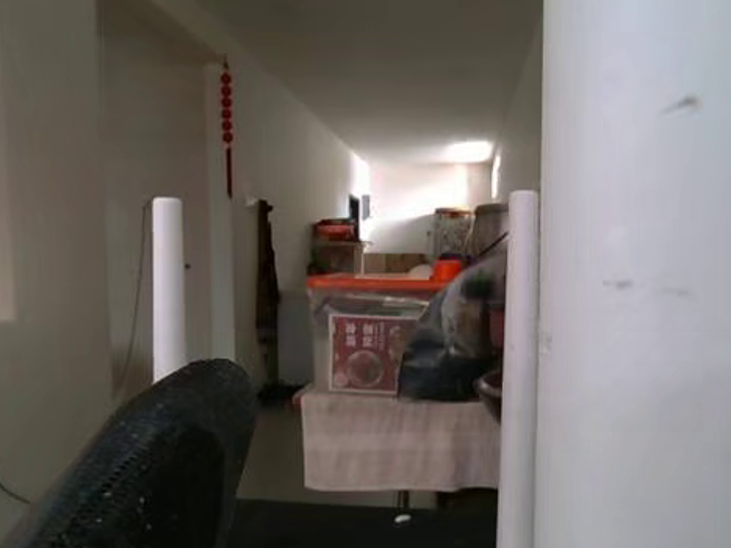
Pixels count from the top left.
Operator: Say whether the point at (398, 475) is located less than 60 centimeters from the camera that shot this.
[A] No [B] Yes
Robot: [A]
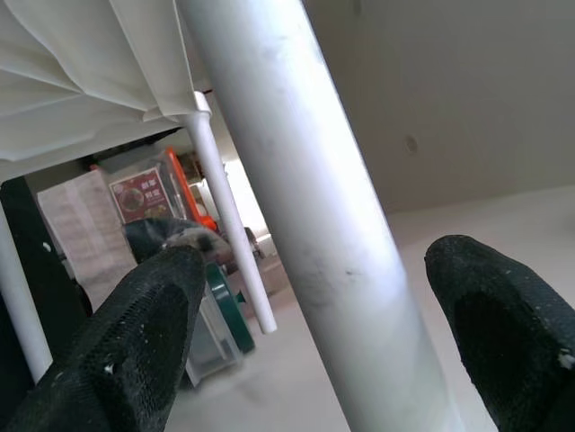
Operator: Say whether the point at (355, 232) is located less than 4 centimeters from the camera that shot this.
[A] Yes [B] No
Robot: [B]
